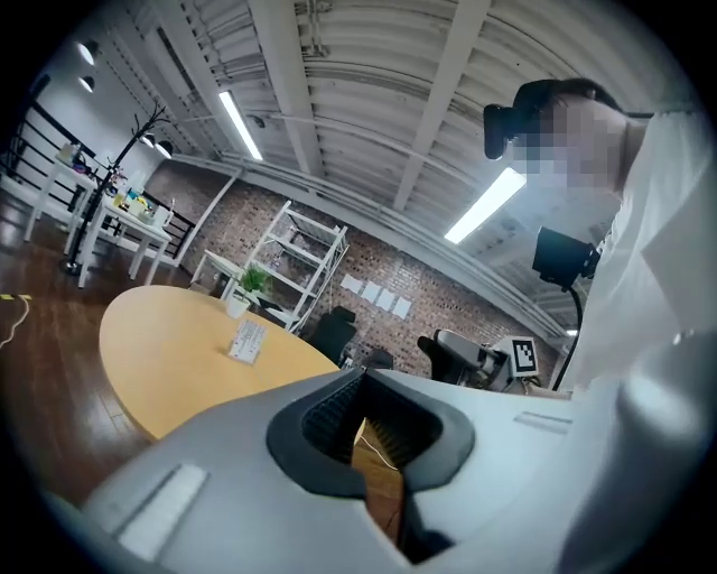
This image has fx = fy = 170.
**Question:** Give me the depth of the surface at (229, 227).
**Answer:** 2.85 m.

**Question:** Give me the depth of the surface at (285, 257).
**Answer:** 2.77 m.

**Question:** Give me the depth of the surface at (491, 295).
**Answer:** 2.80 m.

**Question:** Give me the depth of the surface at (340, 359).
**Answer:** 2.19 m.

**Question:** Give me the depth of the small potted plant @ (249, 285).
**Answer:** 0.77 m.

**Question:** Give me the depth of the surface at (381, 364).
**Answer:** 2.36 m.

